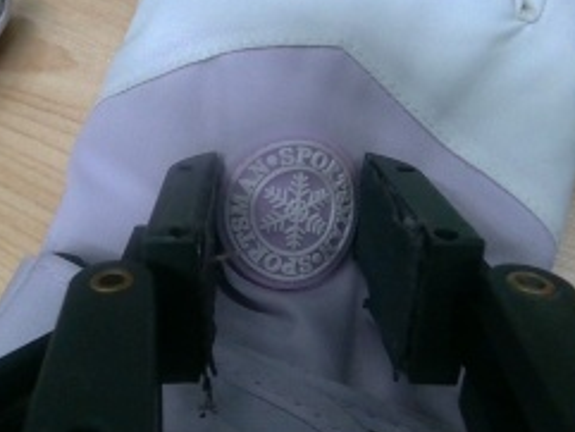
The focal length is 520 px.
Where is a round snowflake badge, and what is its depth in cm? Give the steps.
Pixel: (289, 213)
Edges: (288, 142), (288, 287)
Apparent span = 287 − 142 = 145 px
Real span ≈ 2.5 cm
Depth = focal length × real span / apparent span = 520 × 2.5 / 145 = 9.0 cm
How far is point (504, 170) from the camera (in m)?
0.095
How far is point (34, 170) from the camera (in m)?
0.138
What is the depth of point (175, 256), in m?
0.070
